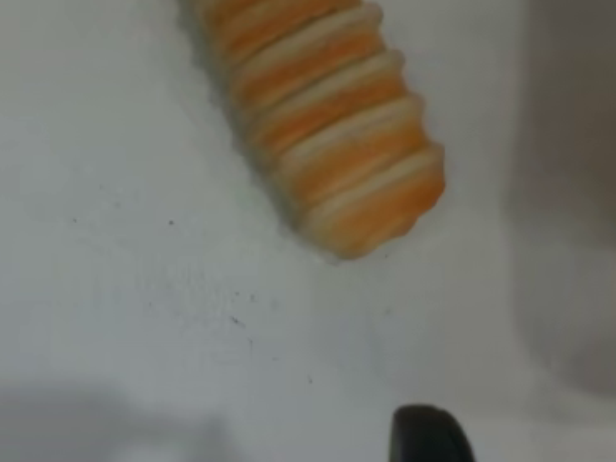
From where this photo was taken, how far away is the surface at [608, 291], in centimetres? Leave out the unit.

36.1

Check: the bread at pixel [303, 54] nearer than 61 centimetres to camera? Answer yes or no.

Yes.

Compute the depth of the surface at [268, 58] in camera coordinates. Give it in centimetres. Leave out the unit.

30.9

what is distance of the surface at [156, 369] to the camera
Give it in centimetres. Leave out the unit.

31.8

Checking: how far is the surface at [405, 255] from my camera right now, in centimetres? Leave out the unit.

34.7

